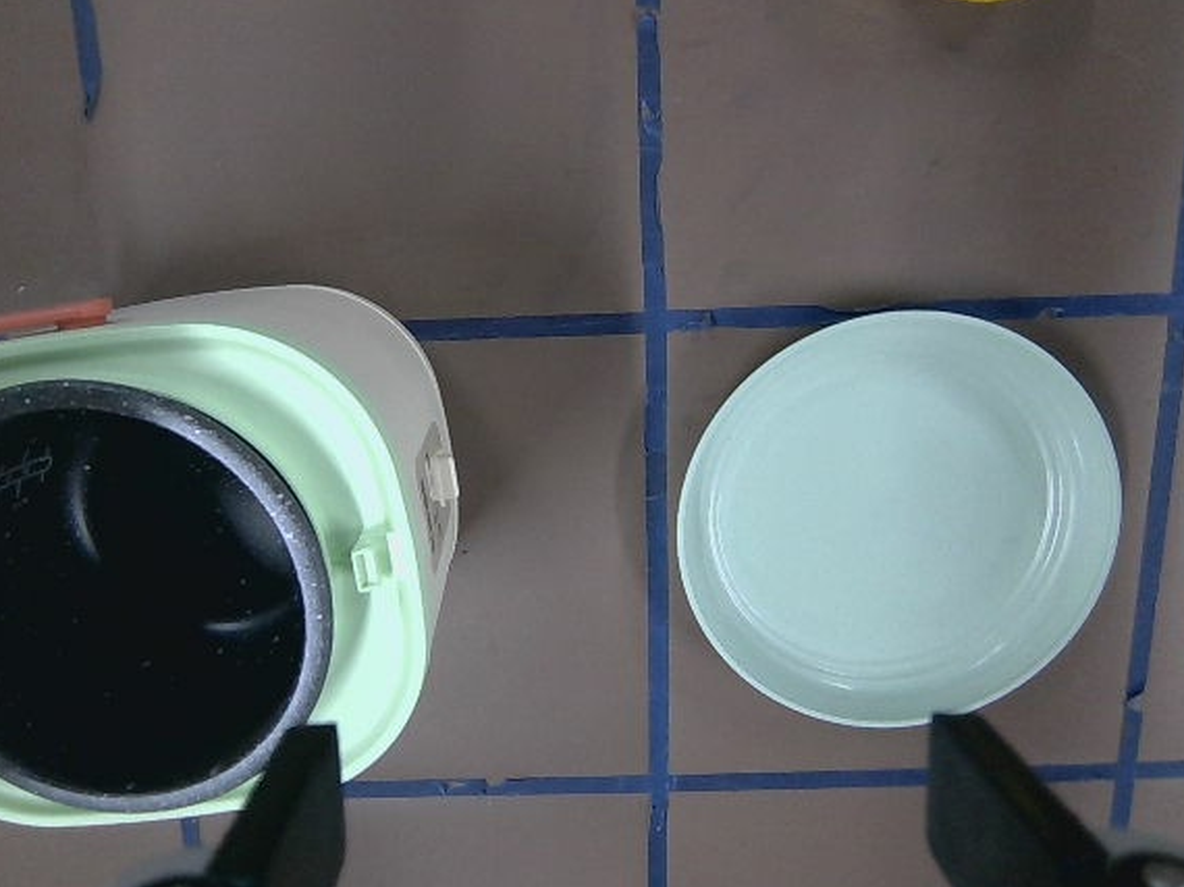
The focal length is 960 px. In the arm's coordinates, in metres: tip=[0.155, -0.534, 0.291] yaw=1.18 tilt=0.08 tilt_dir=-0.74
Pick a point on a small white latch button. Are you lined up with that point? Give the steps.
Small white latch button: pixel (437, 480)
Where the gripper would land: (602, 408)
Gap right in the image ≈ -0.063 m
Gap up in the image ≈ -0.008 m
Image right, in the arm's axes = (cos(yaw), sin(yaw)) = (cos(1.18), sin(1.18)) = (0.381, 0.925)
Image up, in the arm's axes = (-sin(yaw), cos(yaw)) = (-0.925, 0.381)
Move = gap right · image right + gap up · image up = -0.063 · (0.381, 0.925) + (-0.008) · (-0.925, 0.381) = (-0.017, -0.061) m
Goal = tip + move = (0.155, -0.534) + (-0.017, -0.061) = (0.138, -0.595) m
Length of the move = √((-0.017)² + (-0.061)²) = 0.063 m
Lined up (within 0.02 m)? 0.063 ≥ 0.02, so no
